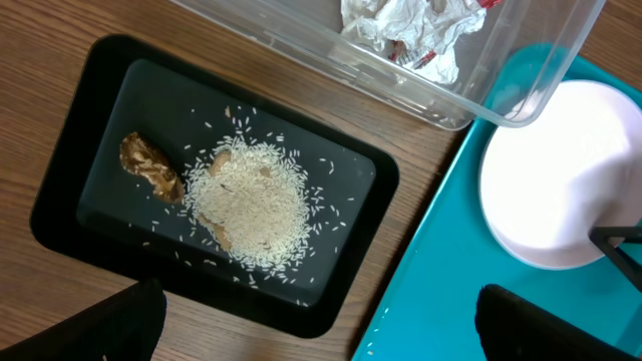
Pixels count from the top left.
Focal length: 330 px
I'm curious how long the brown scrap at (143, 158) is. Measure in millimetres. 65 millimetres
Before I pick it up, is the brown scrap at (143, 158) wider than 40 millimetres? no
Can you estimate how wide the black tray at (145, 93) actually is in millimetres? 191 millimetres
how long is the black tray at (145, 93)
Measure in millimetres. 279 millimetres
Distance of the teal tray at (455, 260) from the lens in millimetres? 341 millimetres
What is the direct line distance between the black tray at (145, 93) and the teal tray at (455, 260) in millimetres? 342 millimetres
